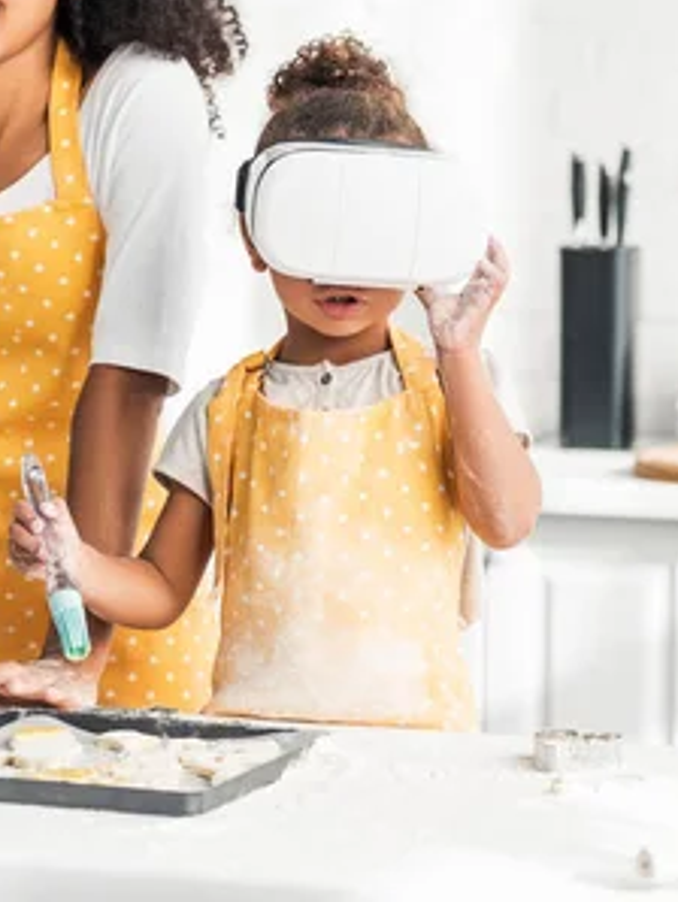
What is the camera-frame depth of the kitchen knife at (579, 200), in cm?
409.0
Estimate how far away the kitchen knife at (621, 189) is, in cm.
409.4
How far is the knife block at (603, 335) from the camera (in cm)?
405.5
